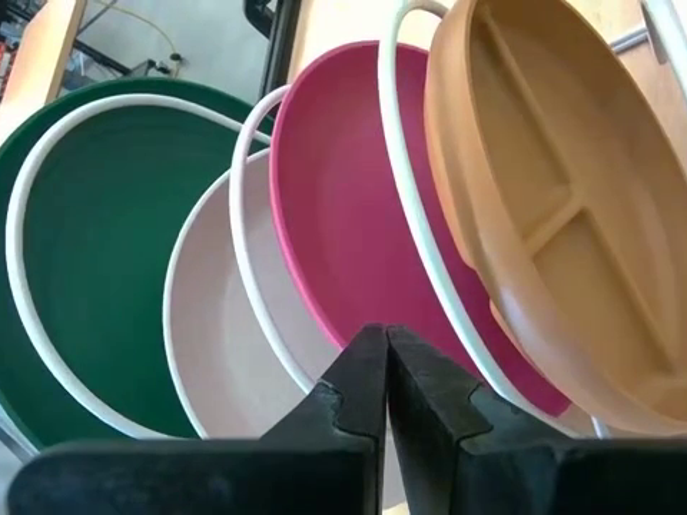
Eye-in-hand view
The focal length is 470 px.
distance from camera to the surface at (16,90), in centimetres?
The surface at (16,90) has a depth from the camera of 181.7 centimetres.
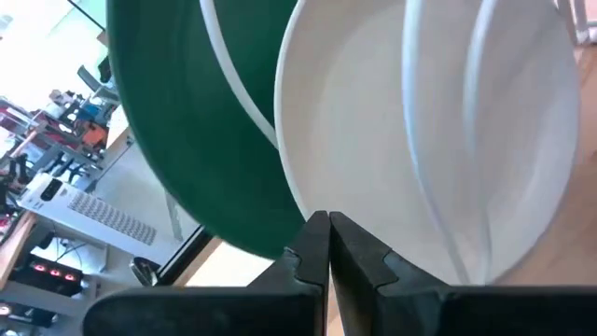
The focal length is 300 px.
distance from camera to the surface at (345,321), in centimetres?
The surface at (345,321) has a depth from the camera of 8.0 centimetres.
